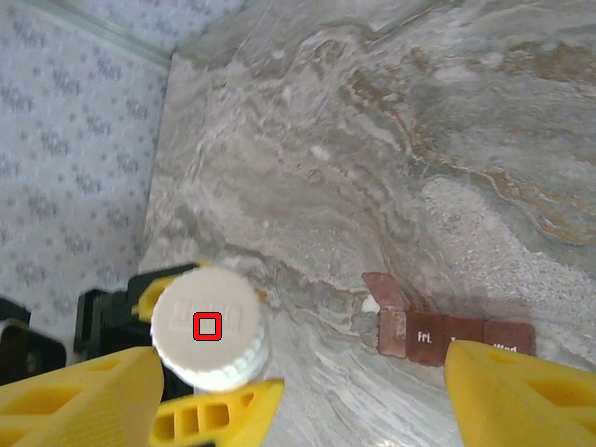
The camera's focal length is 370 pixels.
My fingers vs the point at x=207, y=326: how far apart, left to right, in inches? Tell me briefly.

Looks like 1.3 inches to the left.

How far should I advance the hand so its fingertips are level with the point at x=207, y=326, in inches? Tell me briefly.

That'd be 1.3 inches.

